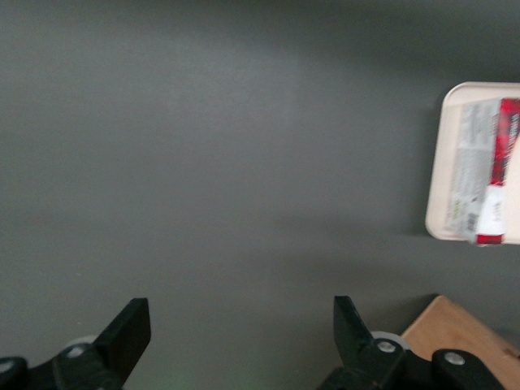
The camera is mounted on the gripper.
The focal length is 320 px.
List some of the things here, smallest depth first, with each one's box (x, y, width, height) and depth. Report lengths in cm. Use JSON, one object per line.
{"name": "red and white packet", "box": [448, 98, 72, 147], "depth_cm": 46.1}
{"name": "brown wooden board", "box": [403, 296, 117, 94], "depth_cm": 53.4}
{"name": "white plastic tray", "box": [426, 82, 94, 163], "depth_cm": 54.2}

